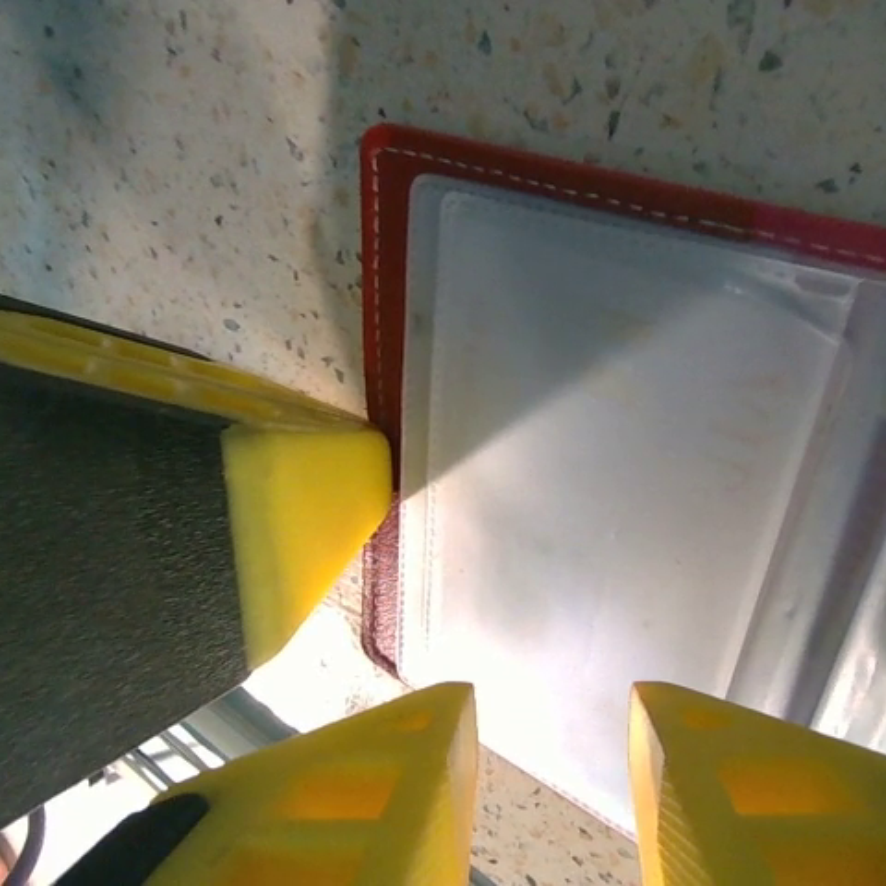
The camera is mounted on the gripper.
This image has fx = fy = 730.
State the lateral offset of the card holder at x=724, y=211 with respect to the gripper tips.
It's 0.8 inches to the right.
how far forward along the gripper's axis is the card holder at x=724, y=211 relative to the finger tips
About 0.7 inches along the axis.
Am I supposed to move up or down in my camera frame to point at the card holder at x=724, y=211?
Up, in the camera frame.
